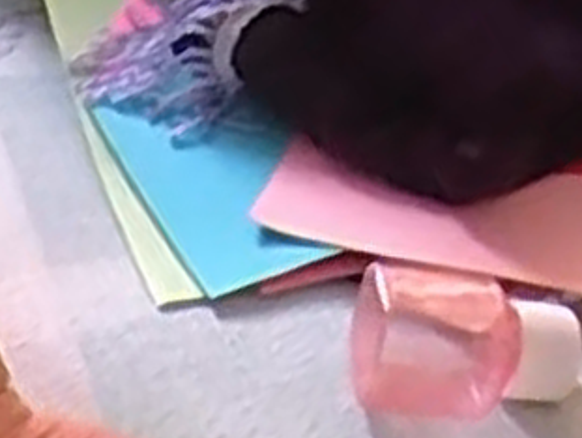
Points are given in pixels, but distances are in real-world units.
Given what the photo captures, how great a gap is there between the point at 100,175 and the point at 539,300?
0.488ft

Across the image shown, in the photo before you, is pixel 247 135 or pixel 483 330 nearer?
pixel 483 330

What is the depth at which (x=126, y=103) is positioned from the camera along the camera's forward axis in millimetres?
489

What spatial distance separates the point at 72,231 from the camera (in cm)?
44.0

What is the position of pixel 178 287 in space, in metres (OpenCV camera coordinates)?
(-0.031, 0.019, 0.421)

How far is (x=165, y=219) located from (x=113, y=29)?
0.092 metres

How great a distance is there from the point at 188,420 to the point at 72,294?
0.188ft

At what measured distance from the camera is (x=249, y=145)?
18.19 inches

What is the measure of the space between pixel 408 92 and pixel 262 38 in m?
0.062

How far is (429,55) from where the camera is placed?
16.89 inches

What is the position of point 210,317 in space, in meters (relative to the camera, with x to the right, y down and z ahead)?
(-0.022, 0.026, 0.406)

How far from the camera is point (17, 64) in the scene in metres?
0.503

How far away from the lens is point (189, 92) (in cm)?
47.8

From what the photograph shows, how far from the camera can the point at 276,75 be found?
463 millimetres

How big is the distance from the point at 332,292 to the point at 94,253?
72 mm

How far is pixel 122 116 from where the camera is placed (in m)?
0.477

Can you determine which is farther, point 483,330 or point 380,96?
point 380,96

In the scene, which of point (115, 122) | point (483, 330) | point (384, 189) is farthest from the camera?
point (115, 122)

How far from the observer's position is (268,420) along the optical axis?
0.380 m

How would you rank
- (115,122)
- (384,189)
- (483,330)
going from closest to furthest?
(483,330) < (384,189) < (115,122)

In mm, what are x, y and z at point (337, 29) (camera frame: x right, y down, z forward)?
(14, -58, 457)
